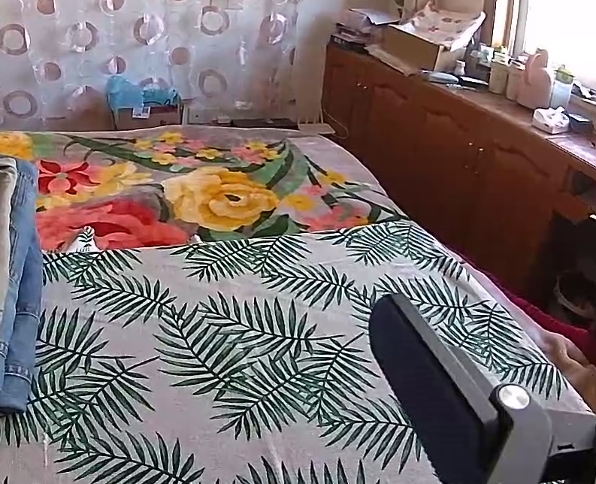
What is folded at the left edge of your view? Blue denim clothing
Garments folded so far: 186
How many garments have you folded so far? 186 garments
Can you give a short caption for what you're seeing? A sunlit bedroom with wooden cabinets
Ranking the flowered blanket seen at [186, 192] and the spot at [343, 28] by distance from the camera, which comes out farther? The spot at [343, 28]
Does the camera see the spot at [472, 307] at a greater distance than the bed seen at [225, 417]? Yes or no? Yes
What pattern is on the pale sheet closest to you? It has a print of dark green, fern-like palm leaves.
